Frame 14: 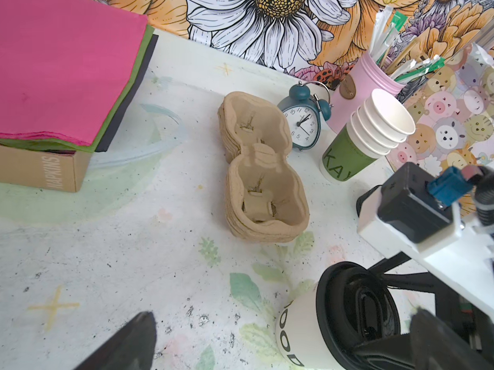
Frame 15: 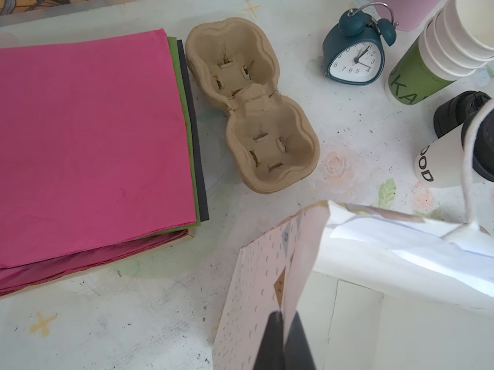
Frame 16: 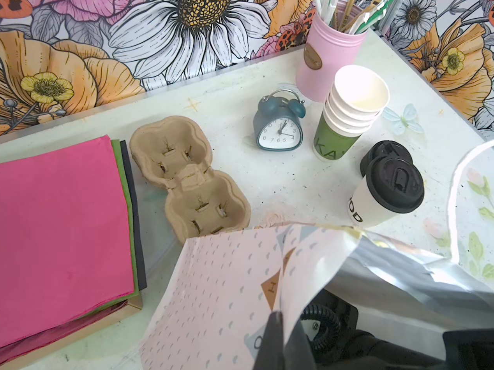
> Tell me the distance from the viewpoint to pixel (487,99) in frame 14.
About 16.8 inches.
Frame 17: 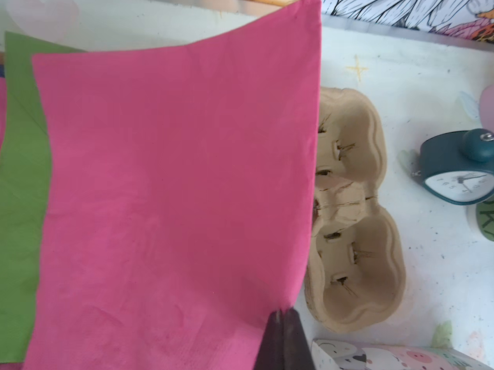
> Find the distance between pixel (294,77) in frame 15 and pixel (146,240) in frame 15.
Straight line: 11.6 inches.
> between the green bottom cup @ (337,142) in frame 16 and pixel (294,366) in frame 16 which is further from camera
The green bottom cup @ (337,142) in frame 16 is farther.
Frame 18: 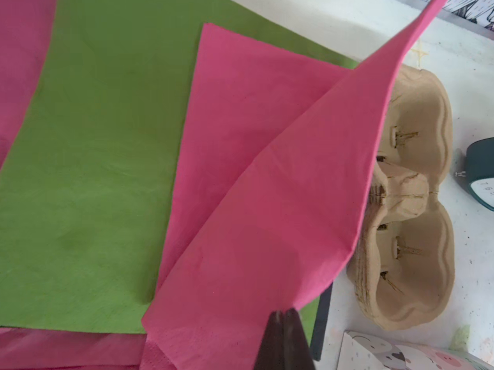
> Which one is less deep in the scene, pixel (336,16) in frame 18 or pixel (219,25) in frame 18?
Pixel (219,25) in frame 18 is in front.
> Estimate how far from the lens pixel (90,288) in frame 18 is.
6.3 inches.
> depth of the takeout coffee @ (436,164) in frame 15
That's 13.2 inches.
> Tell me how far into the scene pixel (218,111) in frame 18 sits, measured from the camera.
Depth: 6.6 inches.
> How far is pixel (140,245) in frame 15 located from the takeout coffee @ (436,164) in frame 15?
I get 15.3 inches.
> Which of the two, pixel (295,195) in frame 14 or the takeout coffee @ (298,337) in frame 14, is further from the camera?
Pixel (295,195) in frame 14 is further away.
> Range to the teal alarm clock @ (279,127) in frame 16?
It's about 17.5 inches away.
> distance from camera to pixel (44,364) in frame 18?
I'd estimate 6.1 inches.
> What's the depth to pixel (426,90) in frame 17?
It's about 13.9 inches away.
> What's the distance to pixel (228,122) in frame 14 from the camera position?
I'd say 13.8 inches.
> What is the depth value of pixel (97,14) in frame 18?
About 6.1 inches.
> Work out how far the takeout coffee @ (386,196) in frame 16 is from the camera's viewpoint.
The takeout coffee @ (386,196) in frame 16 sits about 13.5 inches away.
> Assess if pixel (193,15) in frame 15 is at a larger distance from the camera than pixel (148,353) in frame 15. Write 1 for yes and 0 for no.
1
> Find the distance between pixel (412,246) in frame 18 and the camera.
Around 9.7 inches.
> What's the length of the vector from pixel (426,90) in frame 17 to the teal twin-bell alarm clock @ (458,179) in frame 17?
roughly 5.7 inches
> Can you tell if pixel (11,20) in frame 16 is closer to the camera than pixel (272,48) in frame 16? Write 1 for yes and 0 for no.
1
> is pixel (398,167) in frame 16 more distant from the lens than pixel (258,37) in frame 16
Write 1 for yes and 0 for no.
0
